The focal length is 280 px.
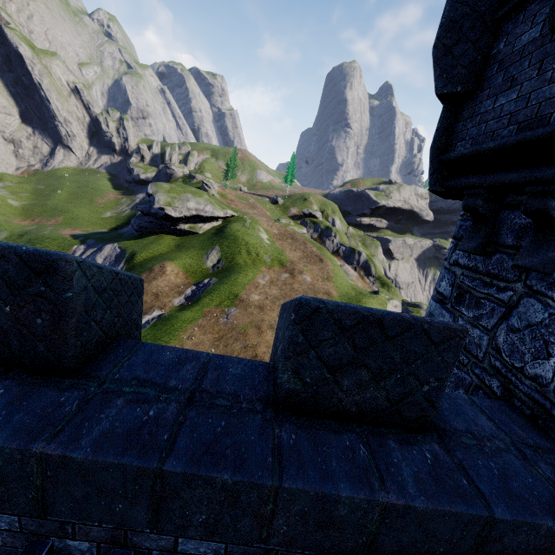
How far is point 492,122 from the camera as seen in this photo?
343cm

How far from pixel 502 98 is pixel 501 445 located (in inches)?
150

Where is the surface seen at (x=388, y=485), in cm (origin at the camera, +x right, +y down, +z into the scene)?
(72, 135, 181)

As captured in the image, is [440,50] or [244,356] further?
[244,356]

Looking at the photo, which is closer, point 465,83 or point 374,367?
point 374,367

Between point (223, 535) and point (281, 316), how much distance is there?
1.78 meters

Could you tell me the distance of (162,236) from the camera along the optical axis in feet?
139

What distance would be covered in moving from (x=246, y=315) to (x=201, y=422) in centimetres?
2438

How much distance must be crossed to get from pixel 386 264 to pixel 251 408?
65670 mm

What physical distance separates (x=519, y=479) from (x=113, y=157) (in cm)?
9232

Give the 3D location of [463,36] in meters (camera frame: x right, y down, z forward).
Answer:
(2.61, -3.37, 3.89)

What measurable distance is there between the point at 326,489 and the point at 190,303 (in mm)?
28310

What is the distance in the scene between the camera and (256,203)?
2352 inches

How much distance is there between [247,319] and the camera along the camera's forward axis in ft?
83.9

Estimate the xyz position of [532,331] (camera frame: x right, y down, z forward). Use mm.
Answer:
(2721, 578, 2957)

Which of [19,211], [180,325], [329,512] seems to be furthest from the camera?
[19,211]

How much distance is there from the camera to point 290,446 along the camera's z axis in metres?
1.96

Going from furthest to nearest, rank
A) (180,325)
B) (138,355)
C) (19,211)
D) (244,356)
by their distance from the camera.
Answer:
1. (19,211)
2. (180,325)
3. (244,356)
4. (138,355)

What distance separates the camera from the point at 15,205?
55.4m

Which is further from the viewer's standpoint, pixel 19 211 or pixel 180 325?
pixel 19 211

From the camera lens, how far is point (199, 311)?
2634 cm

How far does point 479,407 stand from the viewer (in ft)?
9.34

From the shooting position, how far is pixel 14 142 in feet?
222
